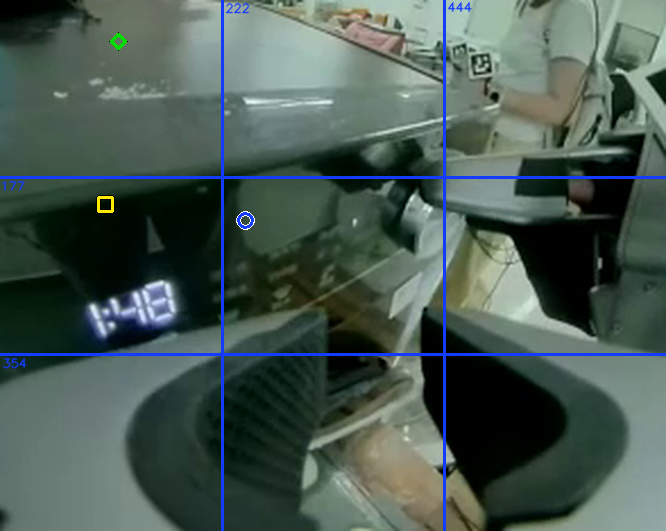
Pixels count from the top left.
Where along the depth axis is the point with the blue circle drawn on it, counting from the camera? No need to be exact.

132 mm.

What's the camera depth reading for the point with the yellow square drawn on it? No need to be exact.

96 mm.

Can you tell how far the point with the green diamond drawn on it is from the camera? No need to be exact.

Maybe 200 mm.

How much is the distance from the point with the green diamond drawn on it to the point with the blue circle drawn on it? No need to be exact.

Around 206 mm.

